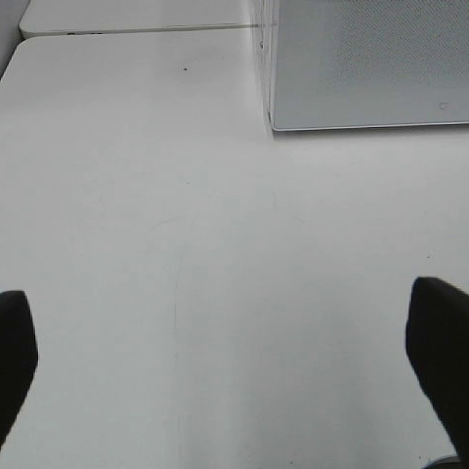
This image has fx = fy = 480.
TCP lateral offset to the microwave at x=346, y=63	right: 0.13 metres
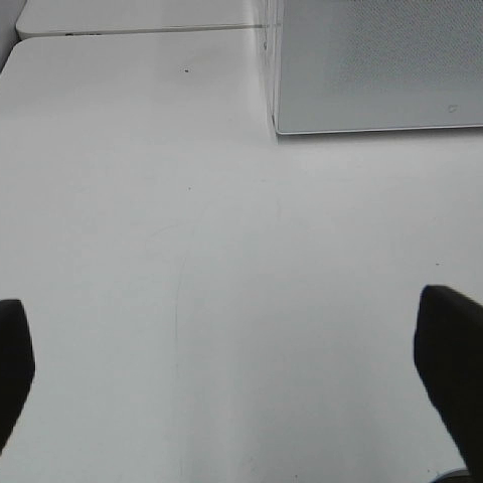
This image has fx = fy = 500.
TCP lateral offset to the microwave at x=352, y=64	right: 0.13 metres
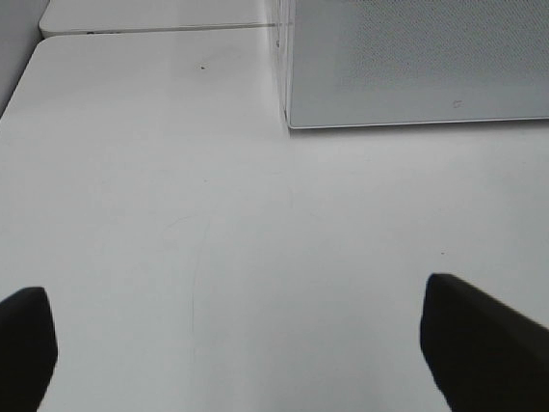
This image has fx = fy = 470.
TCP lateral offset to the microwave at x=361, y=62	right: 0.13 metres
